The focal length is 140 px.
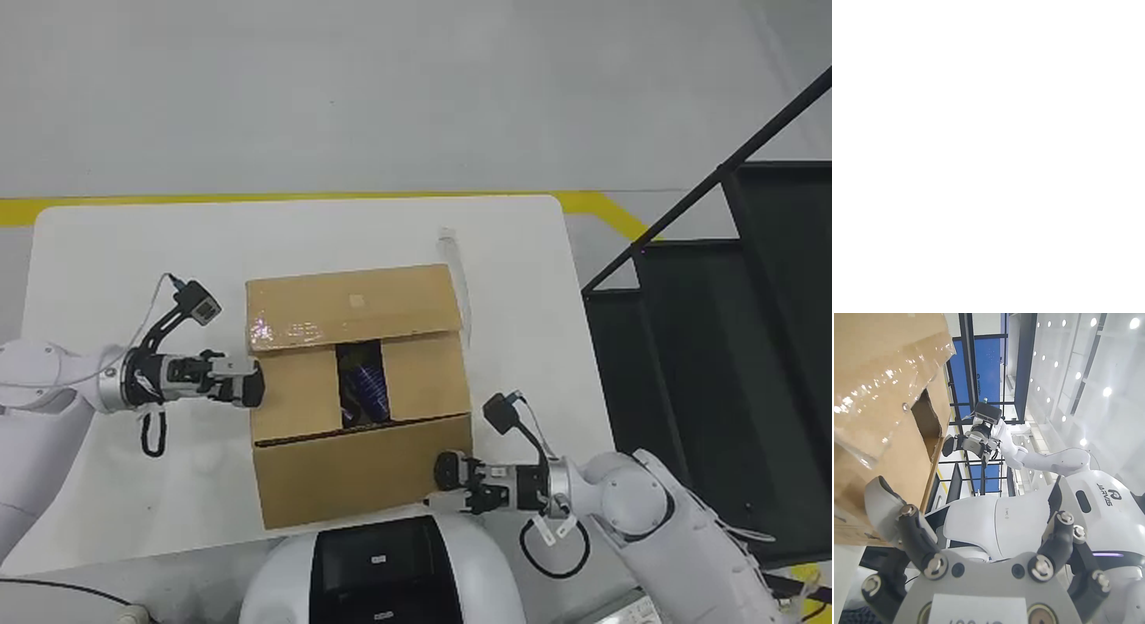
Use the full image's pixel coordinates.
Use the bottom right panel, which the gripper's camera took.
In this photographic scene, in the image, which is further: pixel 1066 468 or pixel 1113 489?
pixel 1066 468

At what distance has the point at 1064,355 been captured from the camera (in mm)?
4763

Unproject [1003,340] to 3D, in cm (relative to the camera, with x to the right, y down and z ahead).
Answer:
(22.3, -212.1, 227.5)

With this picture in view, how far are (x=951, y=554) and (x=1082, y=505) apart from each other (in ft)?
1.391

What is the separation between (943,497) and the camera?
7.163 ft

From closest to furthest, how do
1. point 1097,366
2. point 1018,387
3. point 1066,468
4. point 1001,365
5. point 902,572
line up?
point 902,572 → point 1066,468 → point 1018,387 → point 1001,365 → point 1097,366

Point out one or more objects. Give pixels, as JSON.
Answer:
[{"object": "box", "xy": [852, 401]}]

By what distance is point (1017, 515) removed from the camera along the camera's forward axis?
44.8cm

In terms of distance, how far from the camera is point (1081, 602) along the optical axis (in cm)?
5.4

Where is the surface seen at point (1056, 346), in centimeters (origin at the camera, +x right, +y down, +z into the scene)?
(245.7, -445.6, 494.3)

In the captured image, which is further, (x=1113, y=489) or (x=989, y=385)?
(x=989, y=385)

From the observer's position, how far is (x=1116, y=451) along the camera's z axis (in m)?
4.093

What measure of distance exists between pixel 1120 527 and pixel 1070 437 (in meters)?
5.767

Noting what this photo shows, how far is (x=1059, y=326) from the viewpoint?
458.0 cm

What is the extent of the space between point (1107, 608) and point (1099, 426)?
556.9 centimetres

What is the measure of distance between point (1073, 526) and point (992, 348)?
120.70 inches

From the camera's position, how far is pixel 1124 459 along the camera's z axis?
3.891m

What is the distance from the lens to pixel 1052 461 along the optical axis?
0.605m
